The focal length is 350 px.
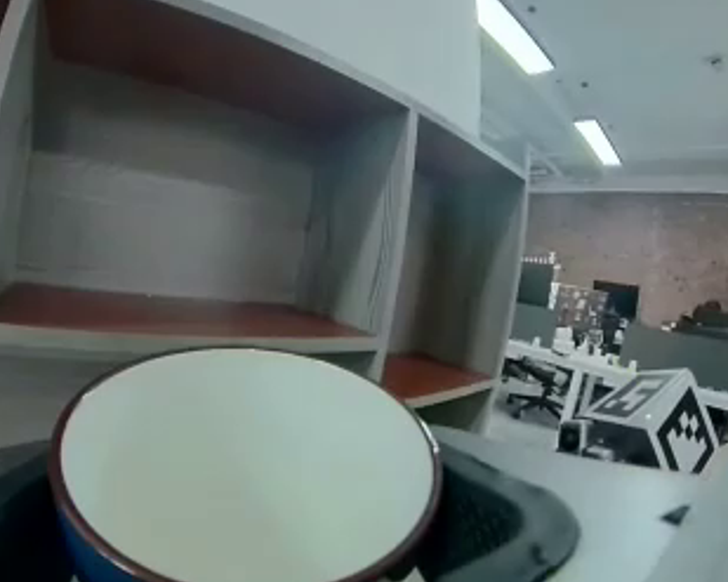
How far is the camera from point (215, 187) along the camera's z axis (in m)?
0.319

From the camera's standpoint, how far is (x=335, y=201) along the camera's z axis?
0.373 metres

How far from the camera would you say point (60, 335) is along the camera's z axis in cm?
14.6

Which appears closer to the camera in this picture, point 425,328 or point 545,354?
point 425,328

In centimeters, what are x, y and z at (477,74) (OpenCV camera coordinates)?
(23.8, -40.2, 63.2)

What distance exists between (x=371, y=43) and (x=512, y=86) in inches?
133.49

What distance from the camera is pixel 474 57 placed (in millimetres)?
626

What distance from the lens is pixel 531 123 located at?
369.7cm

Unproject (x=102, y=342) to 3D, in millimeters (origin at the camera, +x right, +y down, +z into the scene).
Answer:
(-145, 34, 164)

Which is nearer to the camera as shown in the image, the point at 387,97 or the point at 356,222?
the point at 387,97

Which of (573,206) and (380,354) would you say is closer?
(380,354)

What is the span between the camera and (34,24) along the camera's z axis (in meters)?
0.115

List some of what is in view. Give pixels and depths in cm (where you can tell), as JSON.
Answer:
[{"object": "shelf", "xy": [55, 312], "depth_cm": 16.9}, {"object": "blue cup", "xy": [239, 528]}]

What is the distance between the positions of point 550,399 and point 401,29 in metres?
3.702

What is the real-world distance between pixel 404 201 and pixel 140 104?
0.258 m

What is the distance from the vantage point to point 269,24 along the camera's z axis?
329 millimetres

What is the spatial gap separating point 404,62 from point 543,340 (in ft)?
7.770

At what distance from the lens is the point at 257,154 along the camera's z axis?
1.133 feet
